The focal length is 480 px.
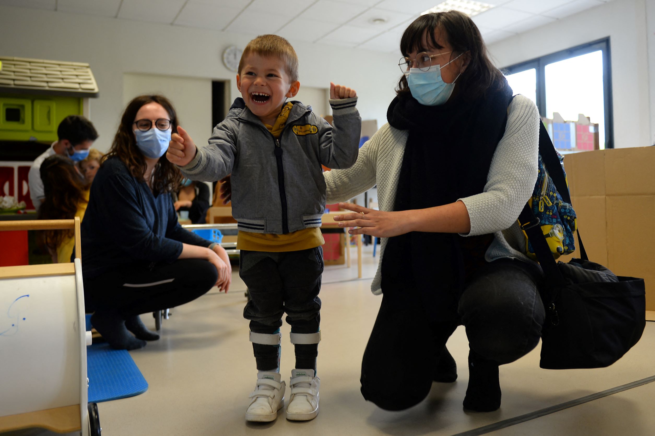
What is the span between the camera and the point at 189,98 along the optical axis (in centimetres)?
616

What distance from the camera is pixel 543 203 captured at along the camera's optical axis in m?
1.19

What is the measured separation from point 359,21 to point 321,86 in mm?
1172

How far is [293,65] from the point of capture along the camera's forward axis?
4.30 ft

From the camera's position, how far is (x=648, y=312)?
223cm

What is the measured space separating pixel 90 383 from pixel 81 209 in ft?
4.17

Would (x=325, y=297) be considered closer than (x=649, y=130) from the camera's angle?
Yes

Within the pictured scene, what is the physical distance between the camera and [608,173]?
2350mm

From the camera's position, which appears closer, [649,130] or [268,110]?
[268,110]

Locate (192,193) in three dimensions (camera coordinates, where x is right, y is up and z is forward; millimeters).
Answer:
(-1276, 232, 4535)

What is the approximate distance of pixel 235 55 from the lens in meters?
6.27

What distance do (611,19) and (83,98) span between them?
5.45m

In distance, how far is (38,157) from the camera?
3.30 meters

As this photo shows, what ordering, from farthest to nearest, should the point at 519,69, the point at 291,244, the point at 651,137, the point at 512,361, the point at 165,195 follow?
the point at 519,69, the point at 651,137, the point at 165,195, the point at 291,244, the point at 512,361

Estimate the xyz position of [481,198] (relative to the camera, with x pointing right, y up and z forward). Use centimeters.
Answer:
(35, 5, 110)

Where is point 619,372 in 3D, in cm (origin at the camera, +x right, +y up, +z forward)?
(92, -49, 152)

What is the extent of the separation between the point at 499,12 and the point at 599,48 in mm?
1209

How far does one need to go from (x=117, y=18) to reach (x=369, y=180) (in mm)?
5414

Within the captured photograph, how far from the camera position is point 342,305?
8.98 feet

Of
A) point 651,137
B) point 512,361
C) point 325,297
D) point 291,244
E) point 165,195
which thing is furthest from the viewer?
point 651,137

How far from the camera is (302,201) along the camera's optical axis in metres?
1.28

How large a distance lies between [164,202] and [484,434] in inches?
60.0
